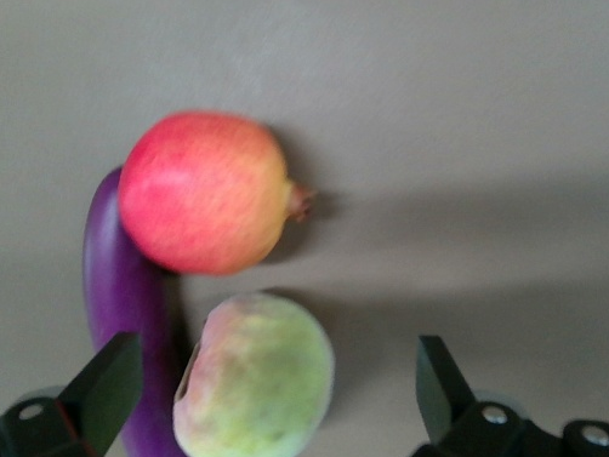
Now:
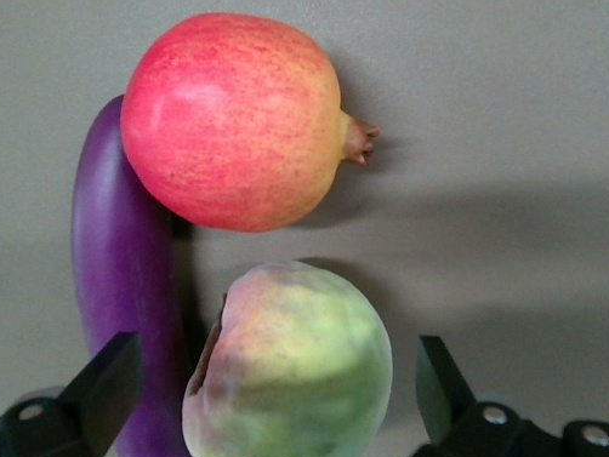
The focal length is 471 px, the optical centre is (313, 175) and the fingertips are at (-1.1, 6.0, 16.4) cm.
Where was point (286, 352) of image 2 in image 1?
[246, 365]
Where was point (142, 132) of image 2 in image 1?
[134, 209]
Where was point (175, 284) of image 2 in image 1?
[166, 312]
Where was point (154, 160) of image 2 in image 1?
[144, 229]
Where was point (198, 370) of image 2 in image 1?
[183, 380]
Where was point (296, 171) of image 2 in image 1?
[247, 233]
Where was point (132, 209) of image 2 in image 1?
[129, 259]
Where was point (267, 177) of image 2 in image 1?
[226, 240]
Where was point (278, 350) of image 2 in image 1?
[240, 364]
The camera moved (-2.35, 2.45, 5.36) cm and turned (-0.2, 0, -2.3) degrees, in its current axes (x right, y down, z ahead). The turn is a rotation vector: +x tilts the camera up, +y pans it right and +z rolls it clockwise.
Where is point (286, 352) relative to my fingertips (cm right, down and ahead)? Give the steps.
In image 1: (246, 365)
Lens distortion: small
Corrected for the turn = (246, 365) rotated by (0.2, 0, 2.3) degrees = (239, 360)
Shift in x = 239 − 286 = -47 px
Pixels from centre = 239 − 313 = -74 px
Depth = (focal length × move right − pixels from centre × move ahead) / shift = (471 × (-2.35) − (-74) × 5.36) / (-47) = (-1106.85 − (-396.64)) / (-47) = -710.21 / (-47) = 15.1 cm
Right of the camera = (x − centre x) × depth / focal length = (286 − 313) × 15.1 / 471 = -0.9 cm
Down from the camera = (y − centre y) × depth / focal length = (352 − 175) × 15.1 / 471 = 5.7 cm
Offset = (right, down, depth) − fingertips = (-0.9, 5.7, 15.1) − (-1.1, 6.0, 16.4) = (0.2, -0.3, -1.3) cm
Is that point where the fingertips would close? yes
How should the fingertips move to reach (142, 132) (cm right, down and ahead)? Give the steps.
In image 1: (134, 209)
Lens distortion: small
Corrected for the turn = (134, 209) rotated by (0.2, 0, 2.3) degrees = (133, 200)
Shift in y = 200 − 132 = 68 px
Pixels from centre = 200 − 175 = 25 px
Depth = (focal length × move down − pixels from centre × move ahead) / shift = (471 × 2.45 − 25 × 5.36) / 68 = (1153.95 − 134) / 68 = 1019.95 / 68 = 15.0 cm
Right of the camera = (x − centre x) × depth / focal length = (142 − 313) × 15.0 / 471 = -5.4 cm
Down from the camera = (y − centre y) × depth / focal length = (132 − 175) × 15.0 / 471 = -1.4 cm
Offset = (right, down, depth) − fingertips = (-5.4, -1.4, 15.0) − (-1.1, 6.0, 16.4) = (-4.3, -7.4, -1.4) cm
Is that point where the fingertips would close? no
